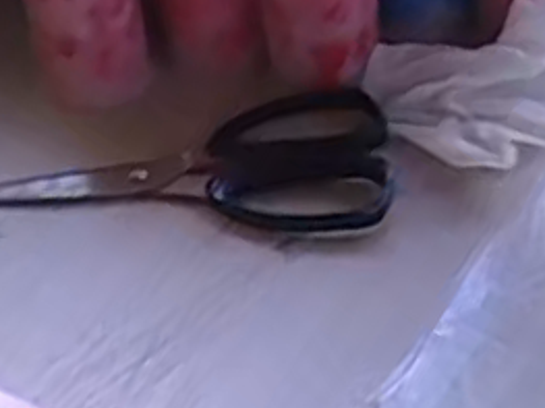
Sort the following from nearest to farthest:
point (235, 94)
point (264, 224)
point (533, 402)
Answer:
point (533, 402)
point (264, 224)
point (235, 94)

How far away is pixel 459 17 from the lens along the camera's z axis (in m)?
0.52

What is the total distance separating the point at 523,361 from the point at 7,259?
208mm

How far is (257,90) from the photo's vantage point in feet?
1.72

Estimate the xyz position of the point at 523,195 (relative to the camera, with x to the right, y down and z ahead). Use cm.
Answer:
(10.3, -0.3, 46.7)

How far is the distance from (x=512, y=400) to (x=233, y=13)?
0.671ft

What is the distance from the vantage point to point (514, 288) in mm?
436

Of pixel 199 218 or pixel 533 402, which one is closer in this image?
pixel 533 402

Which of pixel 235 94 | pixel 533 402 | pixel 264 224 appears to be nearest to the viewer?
pixel 533 402

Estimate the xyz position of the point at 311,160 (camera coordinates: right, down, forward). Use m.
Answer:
(0.017, -0.018, 0.486)

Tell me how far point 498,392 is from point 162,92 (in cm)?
21.0

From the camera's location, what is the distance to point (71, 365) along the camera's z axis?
1.421 ft

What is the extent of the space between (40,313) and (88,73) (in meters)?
0.12

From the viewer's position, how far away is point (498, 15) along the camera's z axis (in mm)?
514

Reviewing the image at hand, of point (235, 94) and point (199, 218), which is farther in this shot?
point (235, 94)

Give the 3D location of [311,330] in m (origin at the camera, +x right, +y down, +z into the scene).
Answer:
(0.015, 0.047, 0.431)

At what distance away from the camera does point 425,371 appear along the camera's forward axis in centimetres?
41.3

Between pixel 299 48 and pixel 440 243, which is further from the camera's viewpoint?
pixel 299 48

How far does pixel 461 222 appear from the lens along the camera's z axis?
46.4cm

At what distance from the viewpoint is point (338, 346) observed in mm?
425

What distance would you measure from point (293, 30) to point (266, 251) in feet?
0.33

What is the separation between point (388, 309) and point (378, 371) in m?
0.03

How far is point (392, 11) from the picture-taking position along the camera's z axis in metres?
0.53
